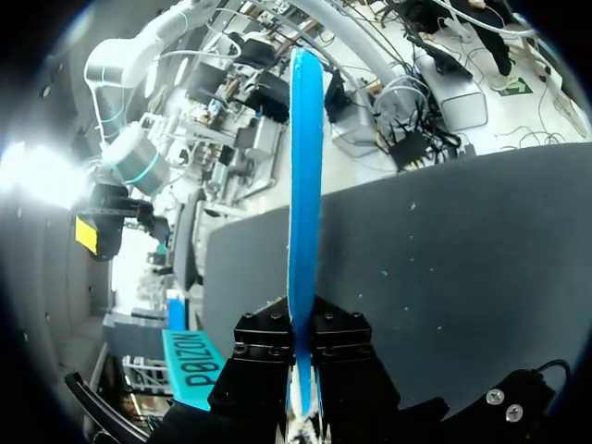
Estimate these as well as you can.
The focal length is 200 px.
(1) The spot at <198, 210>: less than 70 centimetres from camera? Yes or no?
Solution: no
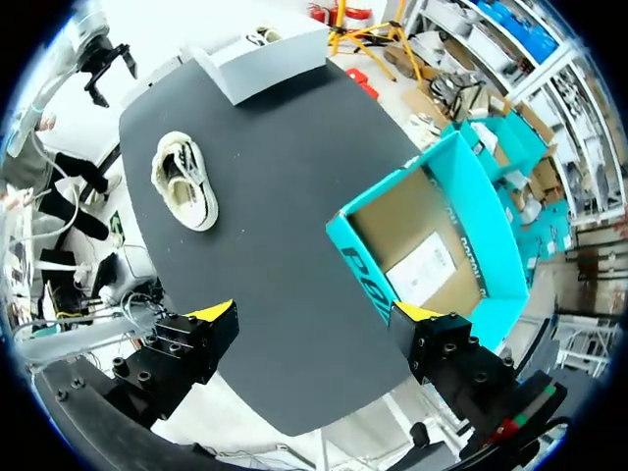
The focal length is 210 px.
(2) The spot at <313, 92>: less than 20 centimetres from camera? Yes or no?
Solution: no
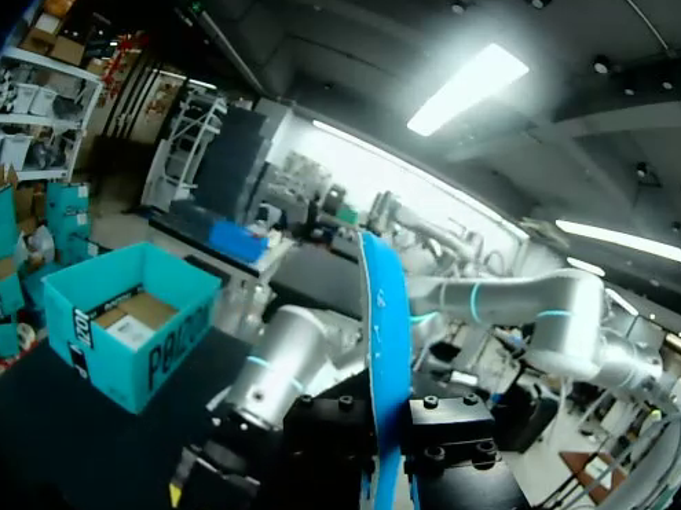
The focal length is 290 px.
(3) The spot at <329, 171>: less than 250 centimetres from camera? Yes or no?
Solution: no
